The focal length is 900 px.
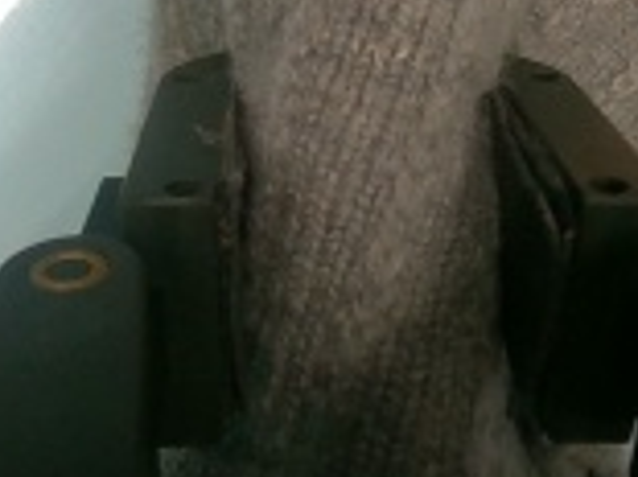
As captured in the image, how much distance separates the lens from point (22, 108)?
0.447 ft

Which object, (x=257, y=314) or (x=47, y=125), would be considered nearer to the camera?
(x=257, y=314)

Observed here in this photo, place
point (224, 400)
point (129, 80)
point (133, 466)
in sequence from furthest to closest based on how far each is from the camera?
point (129, 80) → point (224, 400) → point (133, 466)

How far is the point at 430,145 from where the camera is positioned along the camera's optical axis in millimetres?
93

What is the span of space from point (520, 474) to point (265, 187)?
0.131 ft

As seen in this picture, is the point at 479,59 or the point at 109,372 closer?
the point at 109,372

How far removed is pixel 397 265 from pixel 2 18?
80 mm

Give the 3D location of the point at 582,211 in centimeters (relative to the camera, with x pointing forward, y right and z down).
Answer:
(7.9, 2.3, -0.2)

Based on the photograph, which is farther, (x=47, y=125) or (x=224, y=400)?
(x=47, y=125)

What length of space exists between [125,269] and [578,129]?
4.6 cm

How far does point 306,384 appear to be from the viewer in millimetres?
92

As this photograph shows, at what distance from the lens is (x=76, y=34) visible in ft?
0.444

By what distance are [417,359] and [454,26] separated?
0.035 meters

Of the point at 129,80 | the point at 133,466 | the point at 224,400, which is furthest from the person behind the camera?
the point at 129,80

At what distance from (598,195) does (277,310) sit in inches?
1.32

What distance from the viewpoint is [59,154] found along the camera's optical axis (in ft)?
0.451

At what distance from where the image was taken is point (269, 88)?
0.095 metres

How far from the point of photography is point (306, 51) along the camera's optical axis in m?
0.094

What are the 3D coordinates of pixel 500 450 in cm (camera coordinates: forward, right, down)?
(9.4, 1.8, 2.1)

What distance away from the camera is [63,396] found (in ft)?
0.203

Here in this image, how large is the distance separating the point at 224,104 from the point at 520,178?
0.104 ft

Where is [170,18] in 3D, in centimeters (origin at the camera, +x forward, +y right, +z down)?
(11.5, -2.0, -2.9)

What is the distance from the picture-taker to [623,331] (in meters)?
0.082
